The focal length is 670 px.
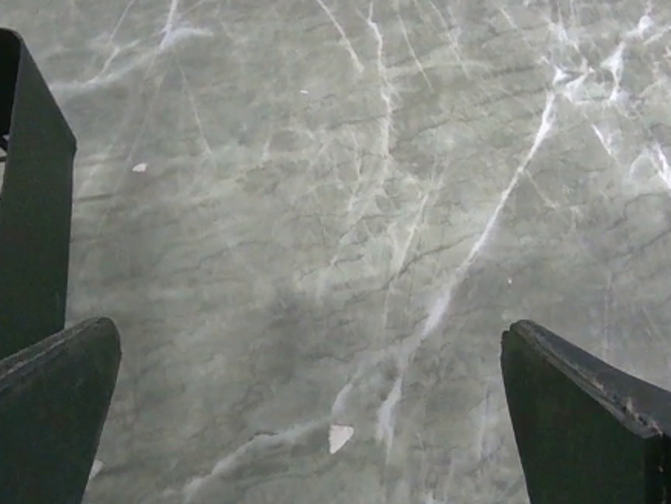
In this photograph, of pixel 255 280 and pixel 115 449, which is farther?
pixel 255 280

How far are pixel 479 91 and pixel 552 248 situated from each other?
0.079 m

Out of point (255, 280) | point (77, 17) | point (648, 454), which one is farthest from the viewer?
point (77, 17)

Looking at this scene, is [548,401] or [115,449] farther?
[115,449]

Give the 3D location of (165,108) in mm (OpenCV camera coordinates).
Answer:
(-72, -61, 283)

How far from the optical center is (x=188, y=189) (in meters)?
0.262

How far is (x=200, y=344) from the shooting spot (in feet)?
0.752

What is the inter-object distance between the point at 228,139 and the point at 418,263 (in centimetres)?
9.5

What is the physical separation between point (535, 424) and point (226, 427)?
11.9 centimetres

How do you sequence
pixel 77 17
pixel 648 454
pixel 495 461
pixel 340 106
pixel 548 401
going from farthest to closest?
pixel 77 17 > pixel 340 106 > pixel 495 461 > pixel 548 401 > pixel 648 454

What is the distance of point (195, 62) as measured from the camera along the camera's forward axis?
0.295 metres

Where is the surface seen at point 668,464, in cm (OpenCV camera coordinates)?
(3.8, 2.4, 7.5)

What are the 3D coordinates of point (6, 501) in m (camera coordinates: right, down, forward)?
(-0.049, 0.037, 0.099)

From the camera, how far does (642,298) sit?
0.765 ft

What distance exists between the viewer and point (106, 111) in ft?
0.929

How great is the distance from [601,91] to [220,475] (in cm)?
21.5

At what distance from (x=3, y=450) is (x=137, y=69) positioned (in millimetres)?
228

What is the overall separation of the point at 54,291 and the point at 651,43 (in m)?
0.266

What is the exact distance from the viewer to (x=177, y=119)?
0.916ft

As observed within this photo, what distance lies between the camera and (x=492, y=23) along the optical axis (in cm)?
30.2

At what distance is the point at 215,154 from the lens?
0.886 feet

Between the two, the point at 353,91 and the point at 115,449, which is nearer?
the point at 115,449

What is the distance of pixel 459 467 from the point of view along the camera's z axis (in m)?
0.207
